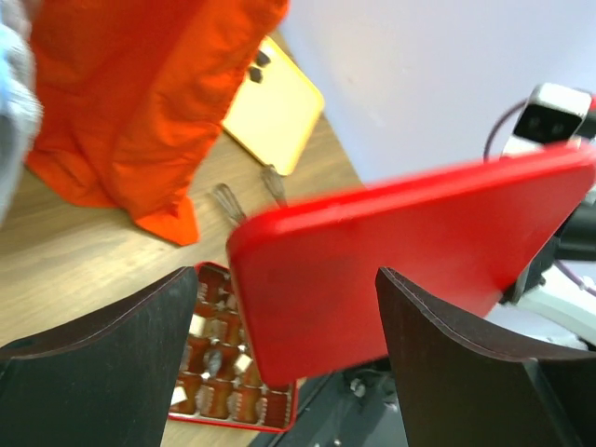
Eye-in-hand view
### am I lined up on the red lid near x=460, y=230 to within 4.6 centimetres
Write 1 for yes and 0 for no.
0

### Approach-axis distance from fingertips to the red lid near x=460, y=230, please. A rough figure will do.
~3 centimetres.

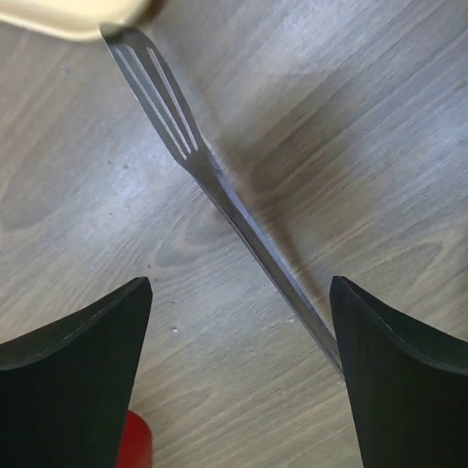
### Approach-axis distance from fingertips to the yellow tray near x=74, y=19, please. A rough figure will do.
~9 centimetres.

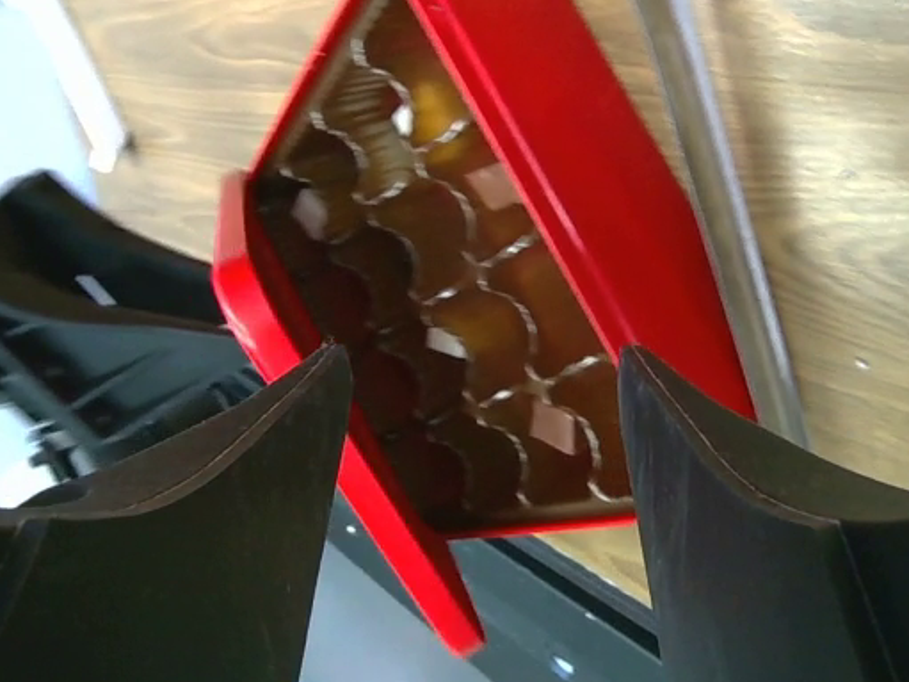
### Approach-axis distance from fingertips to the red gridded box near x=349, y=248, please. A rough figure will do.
~12 centimetres.

